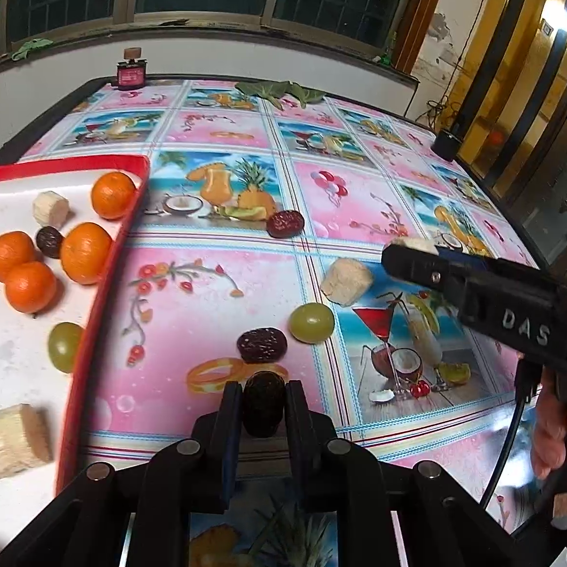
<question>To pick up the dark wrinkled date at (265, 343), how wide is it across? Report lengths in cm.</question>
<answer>Just about 1.8 cm.</answer>
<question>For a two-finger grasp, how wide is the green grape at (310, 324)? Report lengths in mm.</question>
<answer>I'd say 26 mm.</answer>
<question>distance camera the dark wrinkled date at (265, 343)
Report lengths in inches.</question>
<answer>It's about 6.1 in away.</answer>
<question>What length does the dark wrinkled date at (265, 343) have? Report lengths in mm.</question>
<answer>About 26 mm, I think.</answer>
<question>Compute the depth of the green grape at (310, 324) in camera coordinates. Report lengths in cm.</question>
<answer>Roughly 16.4 cm.</answer>
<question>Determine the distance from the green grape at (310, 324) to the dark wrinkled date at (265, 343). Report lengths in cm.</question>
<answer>Roughly 2.9 cm in a straight line.</answer>
